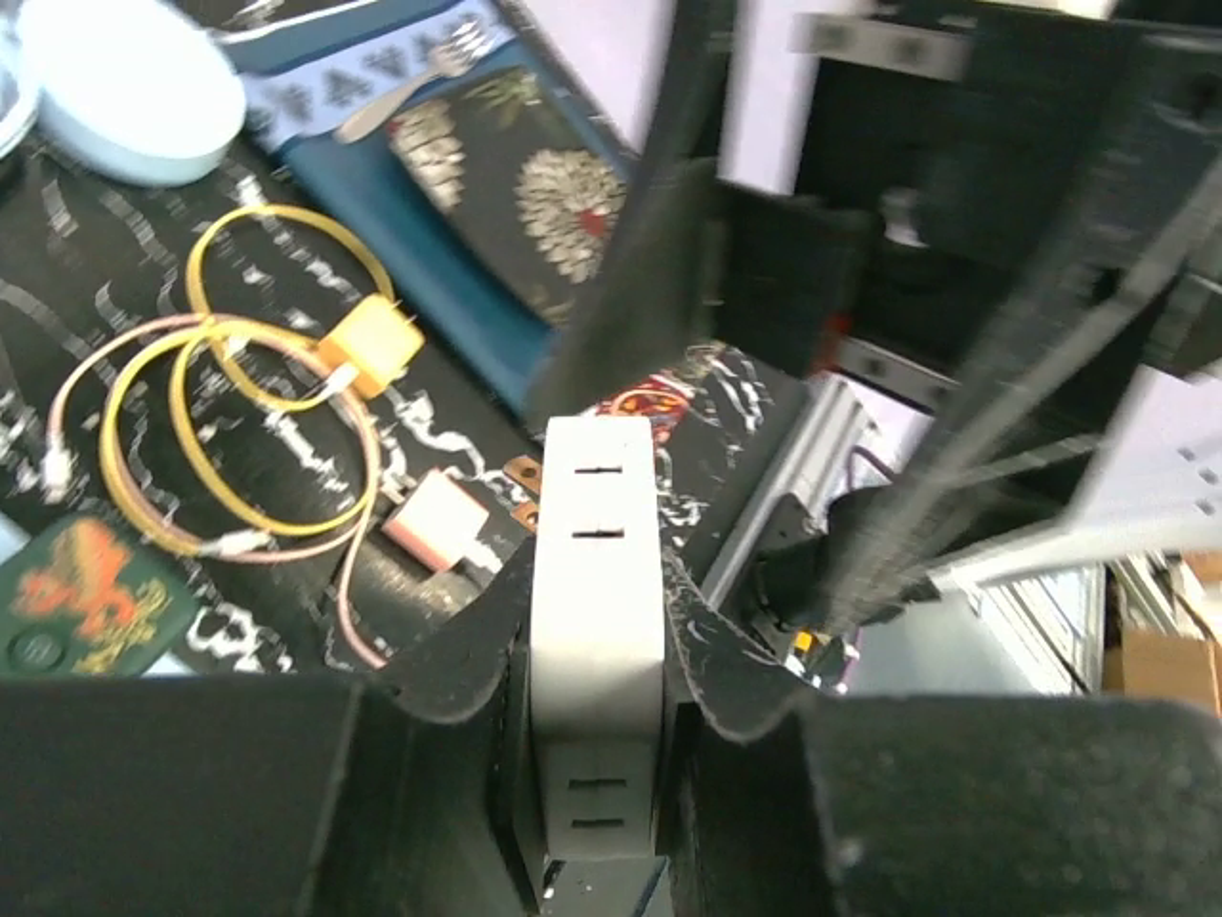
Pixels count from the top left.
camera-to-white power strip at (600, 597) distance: 9.4 cm
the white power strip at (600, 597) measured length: 6.5 cm
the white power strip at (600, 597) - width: 1.6 cm
